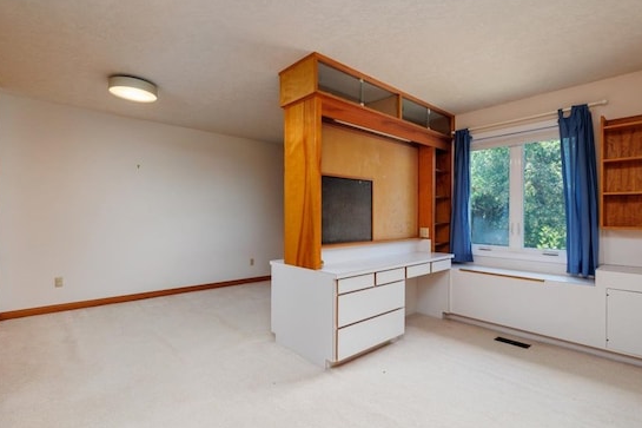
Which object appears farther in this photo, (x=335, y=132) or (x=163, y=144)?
(x=163, y=144)

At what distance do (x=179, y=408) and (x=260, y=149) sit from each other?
4.70m

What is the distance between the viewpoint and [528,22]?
7.27 feet

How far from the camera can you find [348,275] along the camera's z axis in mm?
2596

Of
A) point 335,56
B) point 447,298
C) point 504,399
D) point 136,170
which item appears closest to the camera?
point 504,399

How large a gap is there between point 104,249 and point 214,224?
5.22 feet

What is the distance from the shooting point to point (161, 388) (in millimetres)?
2305

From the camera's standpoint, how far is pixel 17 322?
3.69 meters

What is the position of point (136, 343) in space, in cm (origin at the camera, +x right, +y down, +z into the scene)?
(-177, 124, 310)

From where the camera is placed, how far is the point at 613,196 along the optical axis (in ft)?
9.77

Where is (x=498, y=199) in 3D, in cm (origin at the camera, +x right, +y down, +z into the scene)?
(220, -17, 386)

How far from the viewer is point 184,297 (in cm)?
478

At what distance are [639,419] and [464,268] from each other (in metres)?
1.96

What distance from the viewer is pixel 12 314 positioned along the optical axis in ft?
12.5

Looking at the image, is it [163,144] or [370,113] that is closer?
[370,113]

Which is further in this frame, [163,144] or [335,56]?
[163,144]

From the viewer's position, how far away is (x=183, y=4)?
212 cm

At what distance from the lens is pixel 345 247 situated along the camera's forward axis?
321cm

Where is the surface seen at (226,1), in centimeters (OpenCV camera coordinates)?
(-60, -135, 208)

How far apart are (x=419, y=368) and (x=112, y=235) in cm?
427

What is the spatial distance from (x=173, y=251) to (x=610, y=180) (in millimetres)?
5529

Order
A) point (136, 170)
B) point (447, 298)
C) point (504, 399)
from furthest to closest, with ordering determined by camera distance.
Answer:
point (136, 170) > point (447, 298) > point (504, 399)

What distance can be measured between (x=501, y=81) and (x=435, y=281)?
2.32 m
